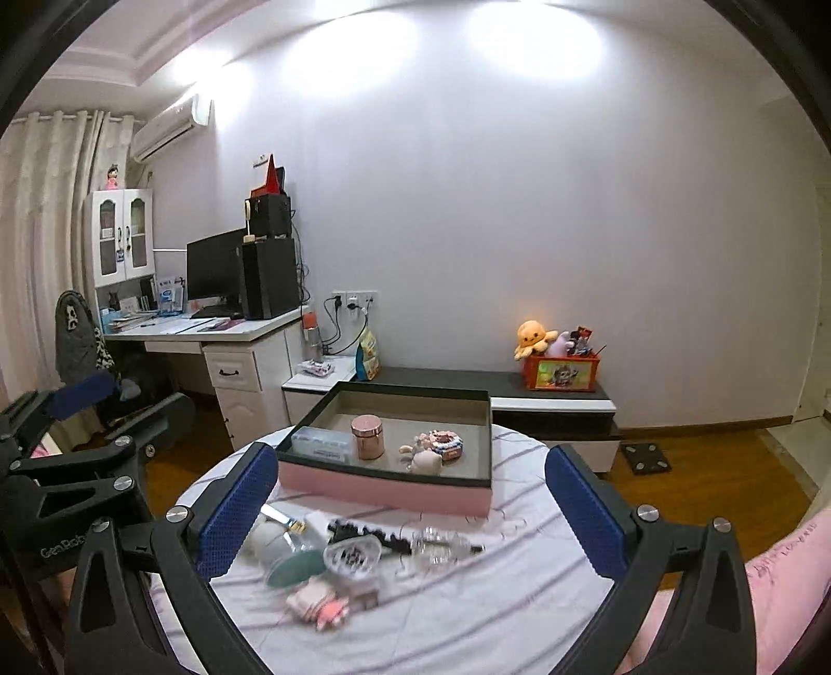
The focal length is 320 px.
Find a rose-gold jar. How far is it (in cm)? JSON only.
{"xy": [367, 436], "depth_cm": 42.5}
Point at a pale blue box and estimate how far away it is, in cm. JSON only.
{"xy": [325, 445], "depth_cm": 38.6}
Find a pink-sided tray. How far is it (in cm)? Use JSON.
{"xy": [385, 491], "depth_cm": 34.6}
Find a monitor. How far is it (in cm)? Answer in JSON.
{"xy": [216, 278], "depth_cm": 150.2}
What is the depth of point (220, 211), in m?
1.546
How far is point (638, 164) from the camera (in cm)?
104.2
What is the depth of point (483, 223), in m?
1.317
